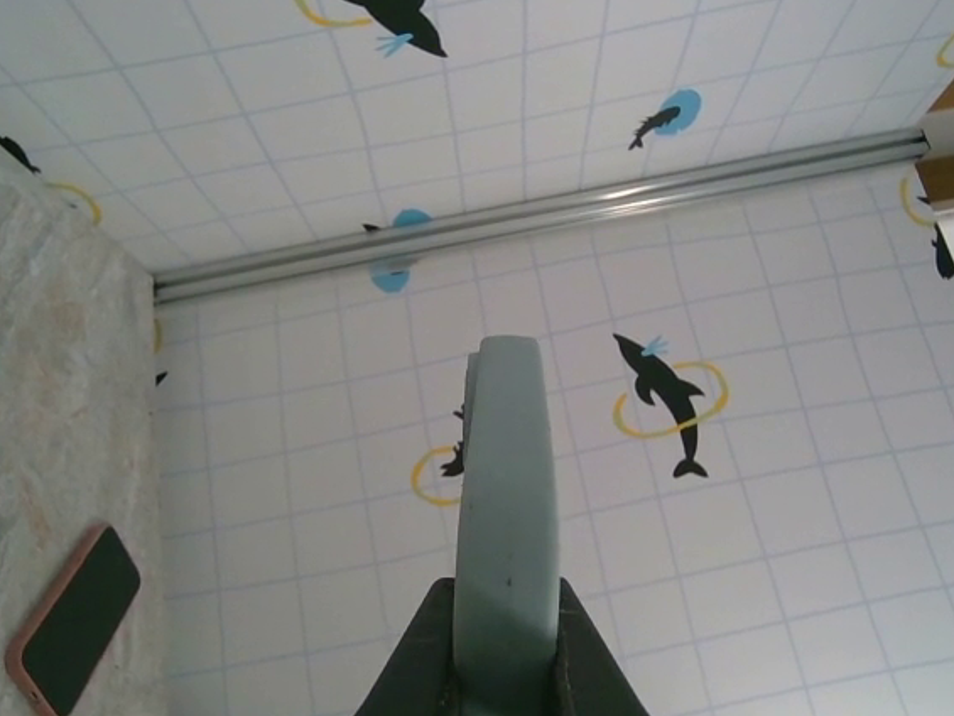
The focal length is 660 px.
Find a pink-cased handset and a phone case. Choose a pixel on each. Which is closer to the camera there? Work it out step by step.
Pink-cased handset: at (71, 622), depth ~ 49.1 cm
Phone case: at (512, 483), depth ~ 8.4 cm
Comparison: 8.4 < 49.1
Closer: phone case
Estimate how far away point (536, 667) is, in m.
0.076
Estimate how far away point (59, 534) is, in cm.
51.4
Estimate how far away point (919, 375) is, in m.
0.754
